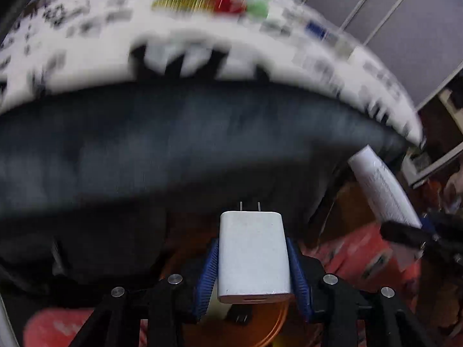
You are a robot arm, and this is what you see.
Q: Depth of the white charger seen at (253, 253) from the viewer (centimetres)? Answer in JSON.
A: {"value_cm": 10.2}
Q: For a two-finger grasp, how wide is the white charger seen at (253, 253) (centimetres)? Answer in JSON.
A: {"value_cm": 3.7}
